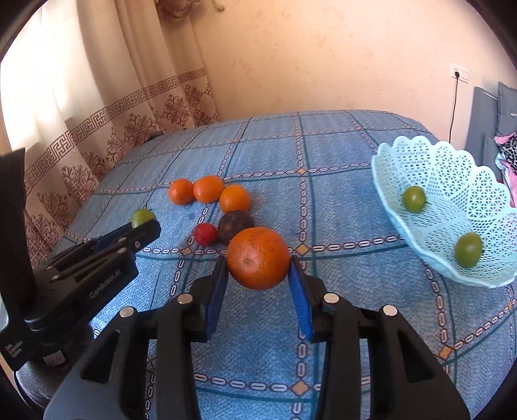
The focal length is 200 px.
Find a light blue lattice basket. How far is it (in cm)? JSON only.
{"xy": [410, 162], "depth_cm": 19.2}
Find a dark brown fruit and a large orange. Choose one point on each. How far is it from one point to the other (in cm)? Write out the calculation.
Dark brown fruit: pixel (236, 220), depth ≈ 19.6 cm
Large orange: pixel (257, 254), depth ≈ 10.5 cm
Gap in the image plane ≈ 2.5 cm
Depth gap = 19.6 − 10.5 = 9.1 cm
Straight-line distance = √(gap in the image plane² + depth gap²) = √(2.5² + 9.1²) = 9.4 cm
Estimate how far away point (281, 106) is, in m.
0.967
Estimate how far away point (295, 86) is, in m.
0.873
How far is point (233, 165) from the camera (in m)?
0.313
